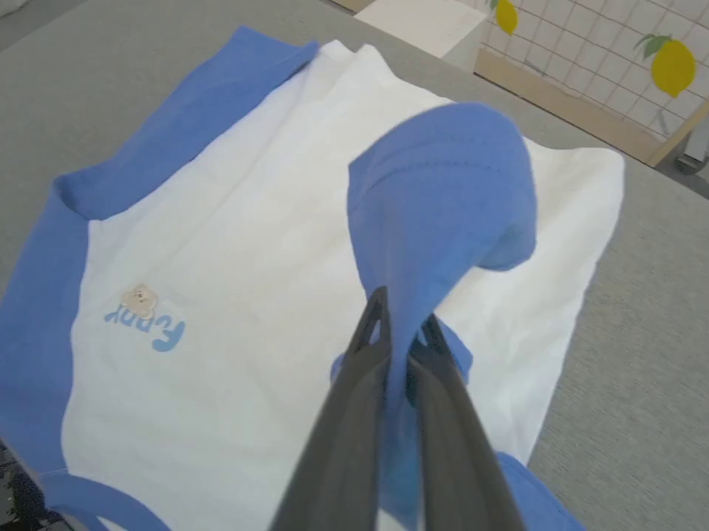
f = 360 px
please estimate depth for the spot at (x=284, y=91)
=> 33.4 centimeters
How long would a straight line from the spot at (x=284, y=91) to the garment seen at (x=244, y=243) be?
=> 15.5 centimeters
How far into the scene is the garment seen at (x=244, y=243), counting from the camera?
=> 27.5 centimeters
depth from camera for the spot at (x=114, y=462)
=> 22.8 centimeters
